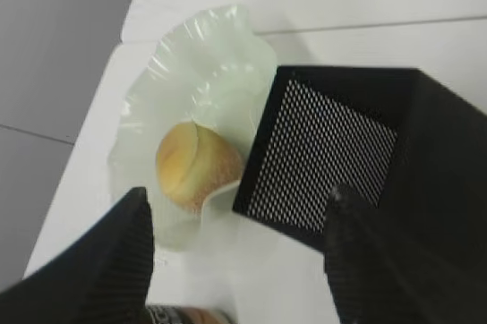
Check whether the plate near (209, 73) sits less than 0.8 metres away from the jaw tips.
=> yes
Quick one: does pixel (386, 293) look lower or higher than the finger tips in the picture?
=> lower
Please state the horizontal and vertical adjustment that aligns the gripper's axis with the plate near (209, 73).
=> 0.021 metres left; 0.076 metres down
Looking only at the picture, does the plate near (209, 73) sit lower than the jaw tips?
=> no
